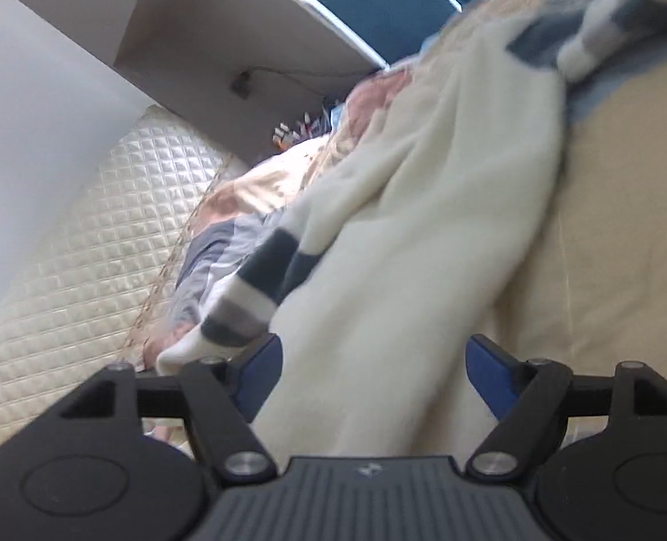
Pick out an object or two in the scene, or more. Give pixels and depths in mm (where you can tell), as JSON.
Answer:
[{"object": "quilted headboard", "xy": [52, 287], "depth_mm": 924}, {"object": "sweater", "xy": [422, 259]}]

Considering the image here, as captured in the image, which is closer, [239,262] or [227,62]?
[239,262]

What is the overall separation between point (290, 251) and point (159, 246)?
73.6cm

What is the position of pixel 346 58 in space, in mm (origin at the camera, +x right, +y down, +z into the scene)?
(38, -792, 1444)

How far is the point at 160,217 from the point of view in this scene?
1.170 m

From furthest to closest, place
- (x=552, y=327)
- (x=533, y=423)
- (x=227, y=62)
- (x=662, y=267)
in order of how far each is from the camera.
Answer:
1. (x=227, y=62)
2. (x=552, y=327)
3. (x=662, y=267)
4. (x=533, y=423)

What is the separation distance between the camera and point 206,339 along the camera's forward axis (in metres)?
0.585

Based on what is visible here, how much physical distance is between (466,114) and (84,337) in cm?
99.7

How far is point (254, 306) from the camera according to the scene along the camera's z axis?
0.569 meters

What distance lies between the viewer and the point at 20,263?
3.164ft

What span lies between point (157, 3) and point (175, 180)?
66.8 cm

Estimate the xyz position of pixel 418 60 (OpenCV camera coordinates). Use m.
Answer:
(0.149, -0.382, 0.692)

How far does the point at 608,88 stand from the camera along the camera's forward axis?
24.7cm

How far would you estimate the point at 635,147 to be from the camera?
0.202 meters

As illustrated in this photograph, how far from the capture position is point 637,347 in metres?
0.155

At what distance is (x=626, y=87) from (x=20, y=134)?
61.10 inches

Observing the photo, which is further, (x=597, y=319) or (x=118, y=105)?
(x=118, y=105)

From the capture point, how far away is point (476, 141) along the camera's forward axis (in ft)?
1.070
